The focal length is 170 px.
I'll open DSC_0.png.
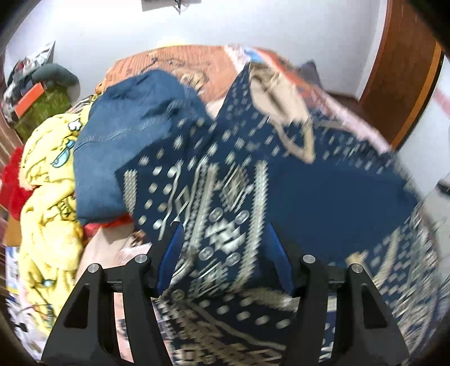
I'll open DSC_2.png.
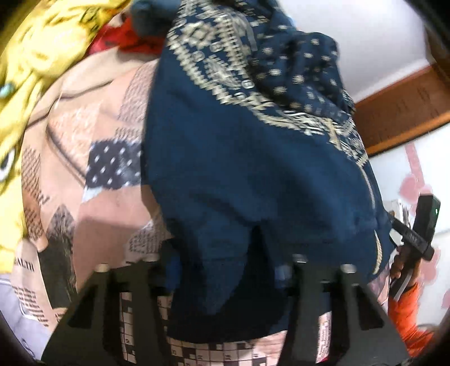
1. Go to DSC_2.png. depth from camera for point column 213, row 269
Maybe 90 millimeters.
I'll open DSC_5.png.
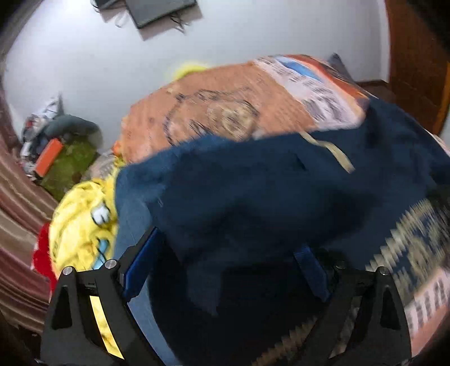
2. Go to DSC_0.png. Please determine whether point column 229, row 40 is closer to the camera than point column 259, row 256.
Nope
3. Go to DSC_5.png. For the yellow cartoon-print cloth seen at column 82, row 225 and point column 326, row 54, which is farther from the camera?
Point column 326, row 54 is further away.
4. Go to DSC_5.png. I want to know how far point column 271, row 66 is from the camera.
Estimated at 424 millimeters.
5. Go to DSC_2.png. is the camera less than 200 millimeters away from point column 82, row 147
Yep
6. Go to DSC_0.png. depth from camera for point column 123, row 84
About 252 millimeters.
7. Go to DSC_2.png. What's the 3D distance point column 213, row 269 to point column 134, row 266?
Close to 45 millimeters.
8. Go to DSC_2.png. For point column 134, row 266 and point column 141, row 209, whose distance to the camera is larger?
Probably point column 141, row 209.
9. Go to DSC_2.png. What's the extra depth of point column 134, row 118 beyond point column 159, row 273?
58 millimeters.
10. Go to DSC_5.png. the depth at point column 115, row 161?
Looks like 371 millimeters.
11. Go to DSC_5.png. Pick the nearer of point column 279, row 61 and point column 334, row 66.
Point column 279, row 61 is closest.
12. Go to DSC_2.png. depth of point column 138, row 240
It's 114 millimeters away.
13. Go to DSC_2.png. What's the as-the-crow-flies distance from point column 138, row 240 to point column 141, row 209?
It comes to 24 millimeters.
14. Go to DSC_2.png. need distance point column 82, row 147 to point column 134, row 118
About 54 millimeters apart.
